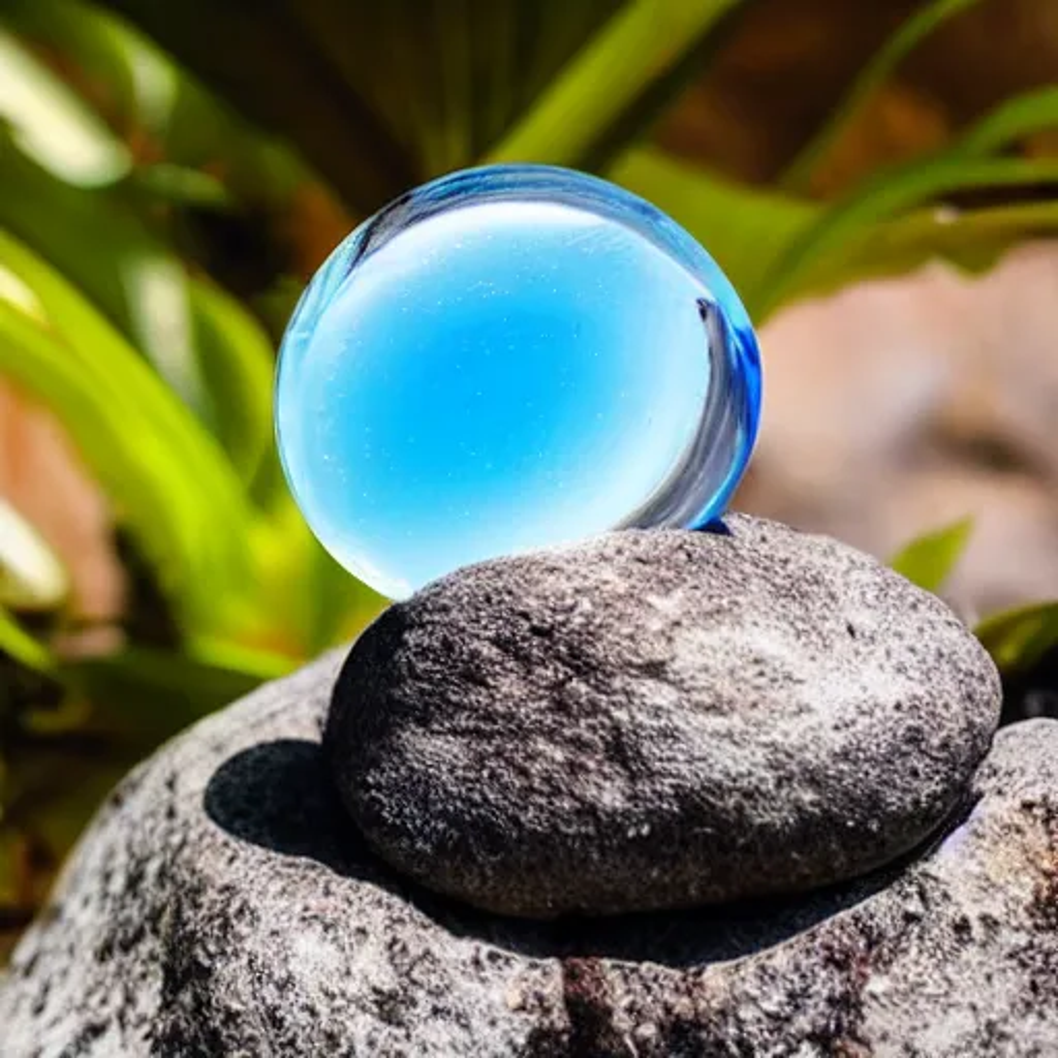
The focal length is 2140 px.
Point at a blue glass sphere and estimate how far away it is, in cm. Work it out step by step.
Pixel: (513, 377)
Endpoints: (277, 430), (749, 323)
Span in pixels = √((749 - 277)² + (430 - 323)²) = 484 px
Real span ≈ 8.0 cm
Distance from the camera = focal length · real span / span in pixels = 2140 · 8.0 / 484 = 35.4 cm
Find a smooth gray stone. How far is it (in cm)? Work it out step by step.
Pixel: (662, 722)
Endpoints: (333, 753), (997, 691)
Span in pixels = √((997 - 333)² + (753 - 691)²) = 667 px
Real span ≈ 10.7 cm
Distance from the camera = focal length · real span / span in pixels = 2140 · 10.7 / 667 = 34.3 cm
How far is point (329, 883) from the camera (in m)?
0.355
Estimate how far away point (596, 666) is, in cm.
34.4
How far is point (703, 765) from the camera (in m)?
0.334
